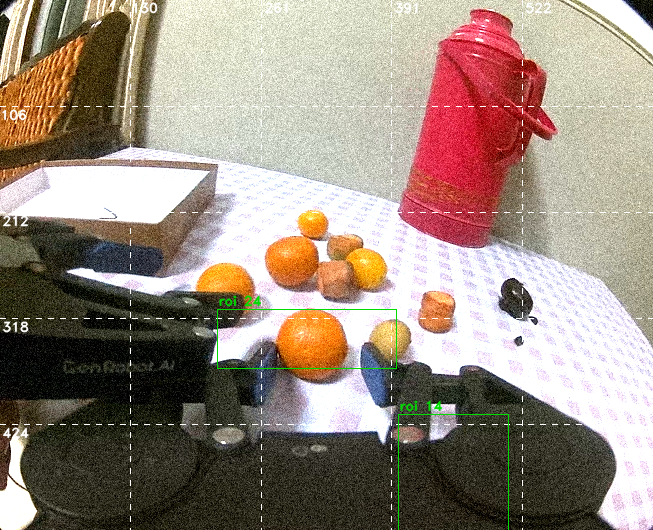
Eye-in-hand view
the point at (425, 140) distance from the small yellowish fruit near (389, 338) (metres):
0.34
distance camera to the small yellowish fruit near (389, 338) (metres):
0.17
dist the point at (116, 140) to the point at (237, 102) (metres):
0.36
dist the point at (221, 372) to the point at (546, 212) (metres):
0.60
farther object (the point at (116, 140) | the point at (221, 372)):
point at (116, 140)
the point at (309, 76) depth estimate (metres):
0.50
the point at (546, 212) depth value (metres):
0.45
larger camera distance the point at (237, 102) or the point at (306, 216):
point at (237, 102)
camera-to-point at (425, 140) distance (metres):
0.39
